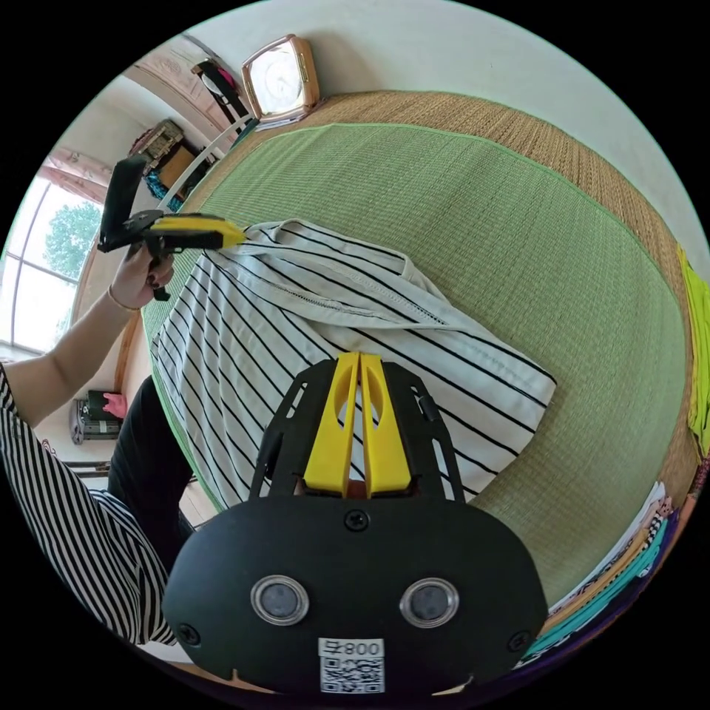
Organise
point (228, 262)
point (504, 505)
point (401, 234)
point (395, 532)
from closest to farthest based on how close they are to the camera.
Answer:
point (395, 532), point (504, 505), point (401, 234), point (228, 262)

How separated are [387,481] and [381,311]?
0.154 metres

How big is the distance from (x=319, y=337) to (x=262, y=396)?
0.094 m

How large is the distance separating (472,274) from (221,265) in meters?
0.367

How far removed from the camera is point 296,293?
0.221 meters

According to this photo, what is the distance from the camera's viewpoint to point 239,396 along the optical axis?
22.8cm

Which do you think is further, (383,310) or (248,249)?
(248,249)

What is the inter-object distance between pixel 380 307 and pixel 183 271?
20.01 inches

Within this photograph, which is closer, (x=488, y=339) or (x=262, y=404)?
(x=488, y=339)

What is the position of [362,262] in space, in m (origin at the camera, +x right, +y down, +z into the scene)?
(0.008, -0.105, 0.205)

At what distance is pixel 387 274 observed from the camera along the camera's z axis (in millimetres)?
190

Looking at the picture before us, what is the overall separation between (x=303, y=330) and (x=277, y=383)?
6.4 cm

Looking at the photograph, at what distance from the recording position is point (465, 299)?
0.577 ft

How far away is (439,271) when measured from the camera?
0.614ft

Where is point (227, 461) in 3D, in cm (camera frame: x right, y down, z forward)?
(-16.4, 12.7, 21.9)

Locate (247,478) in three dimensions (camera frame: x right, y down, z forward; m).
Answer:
(-0.129, 0.139, 0.207)

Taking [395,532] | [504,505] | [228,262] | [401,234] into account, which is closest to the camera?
[395,532]

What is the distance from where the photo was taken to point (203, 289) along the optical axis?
0.301 metres

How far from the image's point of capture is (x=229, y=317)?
25.9 cm

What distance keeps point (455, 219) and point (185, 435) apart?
0.509 metres

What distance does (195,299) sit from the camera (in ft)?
0.991

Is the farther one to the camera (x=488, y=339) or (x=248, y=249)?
(x=248, y=249)

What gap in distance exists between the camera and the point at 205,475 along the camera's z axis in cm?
22.6
